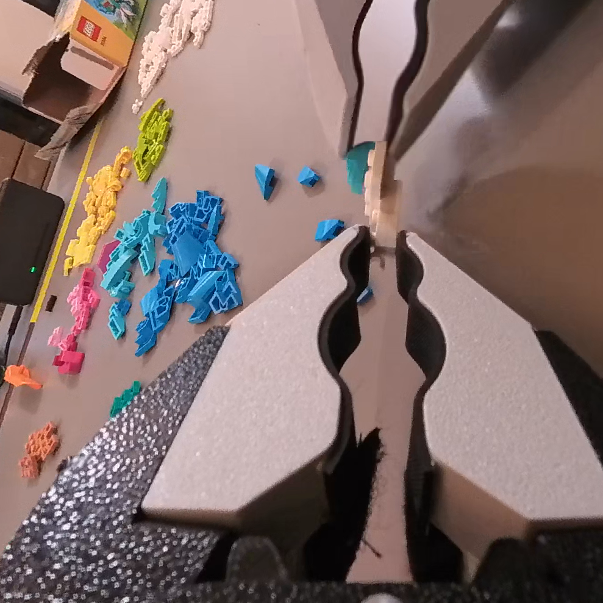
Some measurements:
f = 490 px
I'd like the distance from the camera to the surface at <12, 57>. 3881 mm
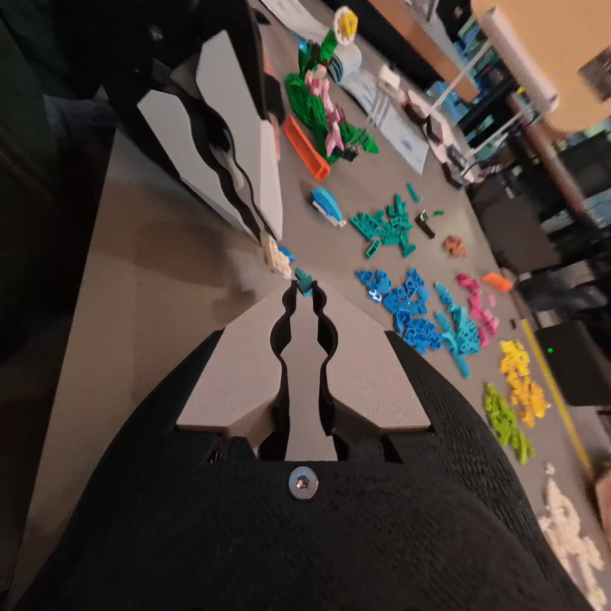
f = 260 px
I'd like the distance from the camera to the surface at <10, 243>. 149 mm
